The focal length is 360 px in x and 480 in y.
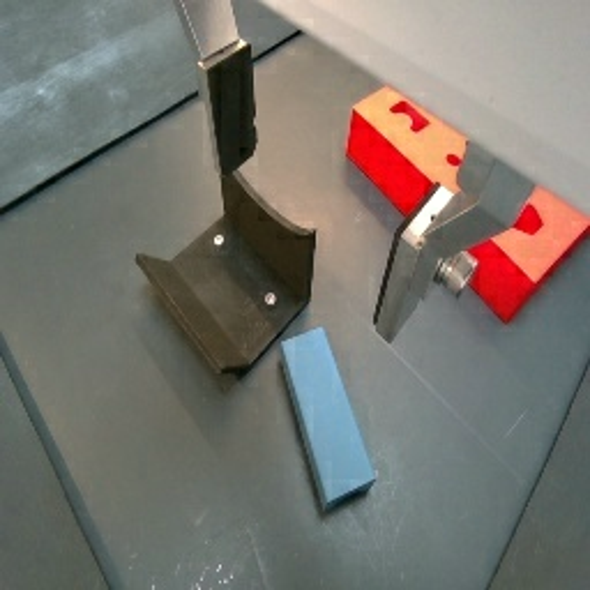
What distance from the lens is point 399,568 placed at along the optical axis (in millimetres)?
247

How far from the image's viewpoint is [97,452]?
277 millimetres

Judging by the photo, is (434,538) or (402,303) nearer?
(402,303)

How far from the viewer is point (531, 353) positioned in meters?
0.32

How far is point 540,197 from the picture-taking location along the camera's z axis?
344 mm

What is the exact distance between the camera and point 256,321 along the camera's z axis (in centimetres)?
32.5

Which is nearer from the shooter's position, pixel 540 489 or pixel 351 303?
pixel 540 489

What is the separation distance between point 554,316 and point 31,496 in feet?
1.48

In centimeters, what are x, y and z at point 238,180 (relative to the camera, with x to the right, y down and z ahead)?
(-4.5, -7.9, 33.0)

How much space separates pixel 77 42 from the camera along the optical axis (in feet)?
1.36

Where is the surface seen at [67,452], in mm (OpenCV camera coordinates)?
(-171, 92, 276)

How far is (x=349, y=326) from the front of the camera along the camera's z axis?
0.33 metres

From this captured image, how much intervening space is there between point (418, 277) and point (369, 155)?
318 mm

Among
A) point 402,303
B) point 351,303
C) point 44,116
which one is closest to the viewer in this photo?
point 402,303

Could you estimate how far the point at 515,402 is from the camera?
0.30 meters

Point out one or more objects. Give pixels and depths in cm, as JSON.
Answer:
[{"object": "red board", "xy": [425, 146], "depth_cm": 37.3}, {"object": "fixture", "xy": [231, 289], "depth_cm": 34.1}]

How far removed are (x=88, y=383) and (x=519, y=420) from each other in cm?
36.2

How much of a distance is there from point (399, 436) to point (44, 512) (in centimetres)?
25.9
